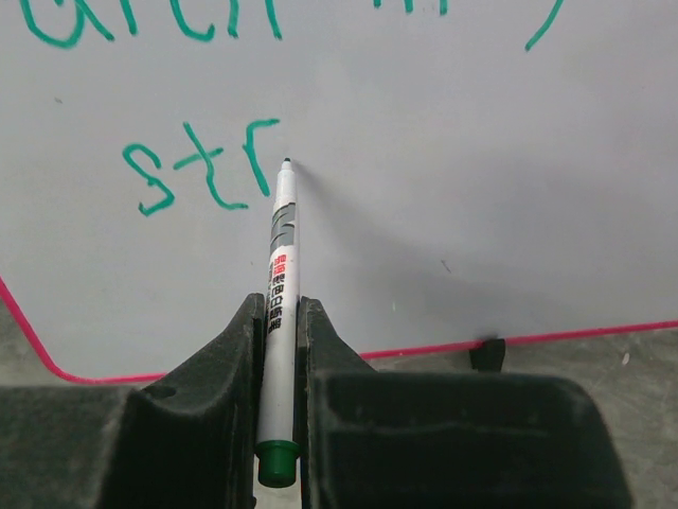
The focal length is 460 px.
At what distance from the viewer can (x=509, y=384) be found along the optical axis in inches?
1.39

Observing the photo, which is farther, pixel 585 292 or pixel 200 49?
pixel 585 292

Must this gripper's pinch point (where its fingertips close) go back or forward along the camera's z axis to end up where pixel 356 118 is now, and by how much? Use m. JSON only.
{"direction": "forward", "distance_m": 0.048}

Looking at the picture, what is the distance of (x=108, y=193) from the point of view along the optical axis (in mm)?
203

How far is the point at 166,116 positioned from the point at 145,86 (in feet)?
0.045

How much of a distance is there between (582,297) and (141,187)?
253 millimetres

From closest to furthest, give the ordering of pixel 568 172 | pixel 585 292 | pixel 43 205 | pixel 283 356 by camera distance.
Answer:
pixel 283 356 → pixel 43 205 → pixel 568 172 → pixel 585 292

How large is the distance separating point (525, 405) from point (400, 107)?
0.179m

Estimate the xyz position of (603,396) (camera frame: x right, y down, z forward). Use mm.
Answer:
(179, 96, 323)

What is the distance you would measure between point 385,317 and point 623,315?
0.495 feet

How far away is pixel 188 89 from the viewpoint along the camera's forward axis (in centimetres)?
18.1

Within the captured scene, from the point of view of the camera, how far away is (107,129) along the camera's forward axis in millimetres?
186

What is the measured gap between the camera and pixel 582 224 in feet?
0.811

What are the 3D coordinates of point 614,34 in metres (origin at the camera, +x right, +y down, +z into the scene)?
(0.109, -0.087, 0.188)

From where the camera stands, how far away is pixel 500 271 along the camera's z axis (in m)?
0.262

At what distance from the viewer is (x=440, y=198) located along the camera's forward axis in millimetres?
227

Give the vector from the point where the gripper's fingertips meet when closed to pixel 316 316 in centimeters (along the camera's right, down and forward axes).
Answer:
(1.0, -0.1, -2.1)

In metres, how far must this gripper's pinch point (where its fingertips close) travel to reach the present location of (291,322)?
0.023

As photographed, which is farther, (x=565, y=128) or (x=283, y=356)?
(x=565, y=128)

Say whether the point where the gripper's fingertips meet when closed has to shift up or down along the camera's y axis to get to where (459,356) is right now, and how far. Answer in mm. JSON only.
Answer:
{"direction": "down", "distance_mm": 52}

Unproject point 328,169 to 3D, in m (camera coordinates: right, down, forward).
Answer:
(-0.005, -0.039, 0.210)

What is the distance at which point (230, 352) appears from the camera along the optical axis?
0.099m

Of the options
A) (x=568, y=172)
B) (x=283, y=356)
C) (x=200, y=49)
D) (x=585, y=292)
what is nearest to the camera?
(x=283, y=356)

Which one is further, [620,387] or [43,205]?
[620,387]

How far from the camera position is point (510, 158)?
0.715 feet

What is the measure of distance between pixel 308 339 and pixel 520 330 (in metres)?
0.223

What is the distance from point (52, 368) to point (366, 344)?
19.0 centimetres
